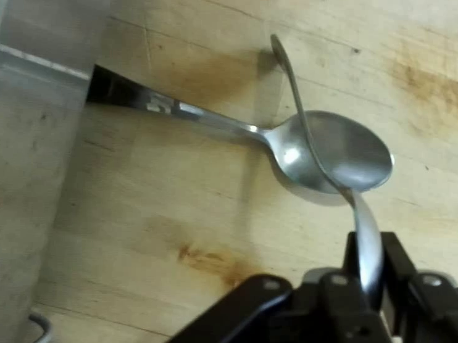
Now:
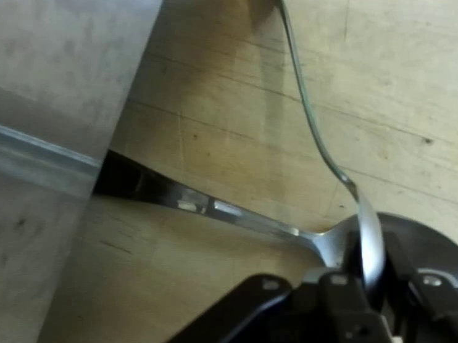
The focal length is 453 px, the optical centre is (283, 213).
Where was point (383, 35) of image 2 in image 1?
out of view
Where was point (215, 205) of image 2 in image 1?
[180, 106]
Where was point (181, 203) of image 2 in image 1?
[149, 106]
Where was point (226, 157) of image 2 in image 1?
[188, 66]
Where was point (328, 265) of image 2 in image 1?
[276, 155]
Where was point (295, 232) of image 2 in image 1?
[251, 128]
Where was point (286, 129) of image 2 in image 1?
[238, 40]
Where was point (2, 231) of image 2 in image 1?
[32, 130]
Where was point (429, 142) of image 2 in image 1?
[357, 51]
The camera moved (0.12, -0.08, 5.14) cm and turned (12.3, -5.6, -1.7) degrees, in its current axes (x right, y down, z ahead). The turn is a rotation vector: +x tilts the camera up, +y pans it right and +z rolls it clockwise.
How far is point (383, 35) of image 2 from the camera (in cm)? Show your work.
Same point in image 1: out of view, so can't triangulate
Estimated depth ~ 20.6 cm
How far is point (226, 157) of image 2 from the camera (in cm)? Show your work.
Same point in image 1: (188, 66)
Lens distortion: small
Without the rotation = (188, 66) rotated by (-12.3, 5.6, 1.7) degrees = (239, 167)
Shift in x = 239 - 226 = 13 px
Pixels from centre = 239 - 283 = -44 px
Depth = (focal length * move right - pixels from centre * move ahead) / shift = (453 * 0.12 - (-44) * 5.14) / 13 = (54.36 - (-226.16)) / 13 = 280.52 / 13 = 21.6 cm
